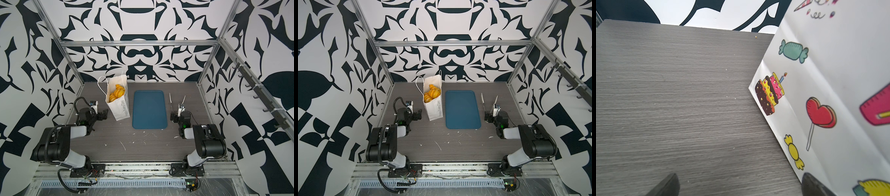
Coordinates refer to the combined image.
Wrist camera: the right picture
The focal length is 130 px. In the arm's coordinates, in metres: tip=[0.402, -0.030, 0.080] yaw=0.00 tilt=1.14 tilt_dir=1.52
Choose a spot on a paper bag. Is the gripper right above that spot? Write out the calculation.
Paper bag: at (846, 79)
Going straight down, the gripper lands at: (729, 195)
Offset right in the picture: about 0.066 m
Offset up in the picture: about 0.048 m
Picture right, in the arm's axes = (cos(yaw), sin(yaw)) = (cos(0.00), sin(0.00)) = (1.000, 0.000)
Picture up, in the arm's axes = (-sin(yaw), cos(yaw)) = (0.000, 1.000)
Move = offset right * picture right + offset up * picture up = 0.066 * (1.000, 0.000) + 0.048 * (0.000, 1.000) = (0.066, 0.048) m
New position = tip + move = (0.402, -0.030) + (0.066, 0.048) = (0.468, 0.018) m
Distance to move = sqrt(0.066^2 + 0.048^2) = 0.082 m
Lined up (within 0.02 m)? 0.082 >= 0.02, so no
